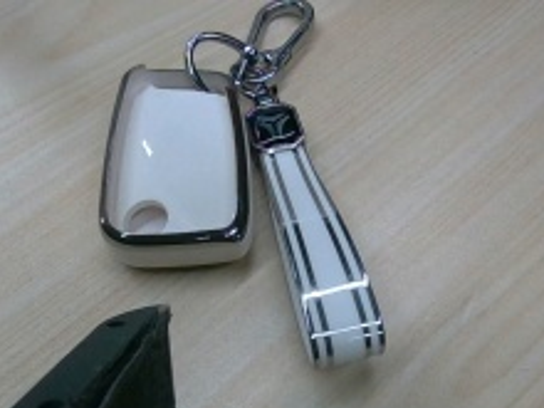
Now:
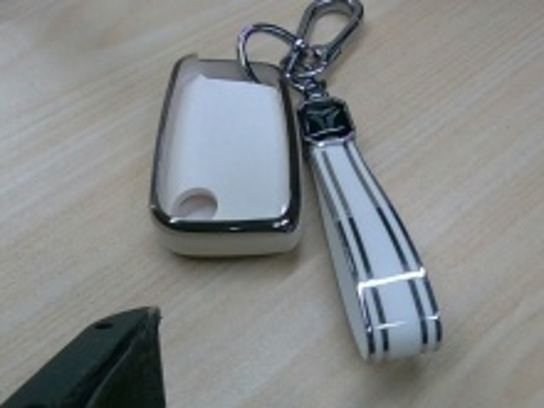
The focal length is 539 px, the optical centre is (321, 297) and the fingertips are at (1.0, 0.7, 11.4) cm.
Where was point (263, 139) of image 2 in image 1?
[211, 149]
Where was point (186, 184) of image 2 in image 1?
[136, 197]
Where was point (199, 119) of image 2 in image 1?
[148, 131]
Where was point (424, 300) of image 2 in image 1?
[366, 307]
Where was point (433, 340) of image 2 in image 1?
[377, 344]
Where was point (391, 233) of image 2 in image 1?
[336, 242]
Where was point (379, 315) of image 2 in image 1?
[322, 323]
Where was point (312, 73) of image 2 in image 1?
[263, 78]
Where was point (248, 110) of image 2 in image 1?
[197, 119]
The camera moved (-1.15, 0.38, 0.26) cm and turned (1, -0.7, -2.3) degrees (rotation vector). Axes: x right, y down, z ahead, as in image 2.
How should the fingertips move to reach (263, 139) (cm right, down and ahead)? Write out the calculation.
In image 1: (211, 149)
Lens distortion: small
With the camera's turn undone = (211, 149) rotated by (-1, 0.7, 2.3) degrees = (224, 155)
Disparity in x = 224 − 263 = -39 px
Pixels from centre = 224 − 321 = -97 px
Depth = (focal length × move right − pixels from centre × move ahead) / disparity = (539 × (-1.15) − (-97) × 0.26) / (-39) = (-619.85 − (-25.22)) / (-39) = -594.63 / (-39) = 15.2 cm
Right of the camera = (x − centre x) × depth / focal length = (263 − 321) × 15.2 / 539 = -1.6 cm
Down from the camera = (y − centre y) × depth / focal length = (139 − 297) × 15.2 / 539 = -4.5 cm
From the fingertips = (right, down, depth) − fingertips = (-1.6, -4.5, 15.2) − (1.0, 0.7, 11.4) = (-2.6, -5.2, 3.8) cm
Between the fingers? no
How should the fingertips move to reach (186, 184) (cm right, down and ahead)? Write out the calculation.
In image 1: (136, 197)
Lens distortion: small
With the camera's turn undone = (136, 197) rotated by (-1, 0.7, 2.3) degrees = (148, 200)
Disparity in x = 148 − 186 = -38 px
Pixels from centre = 148 − 321 = -173 px
Depth = (focal length × move right − pixels from centre × move ahead) / disparity = (539 × (-1.15) − (-173) × 0.26) / (-38) = (-619.85 − (-44.98)) / (-38) = -574.87 / (-38) = 15.1 cm
Right of the camera = (x − centre x) × depth / focal length = (186 − 321) × 15.1 / 539 = -3.8 cm
Down from the camera = (y − centre y) × depth / focal length = (184 − 297) × 15.1 / 539 = -3.2 cm
From the fingertips = (right, down, depth) − fingertips = (-3.8, -3.2, 15.1) − (1.0, 0.7, 11.4) = (-4.8, -3.9, 3.7) cm
Between the fingers? no
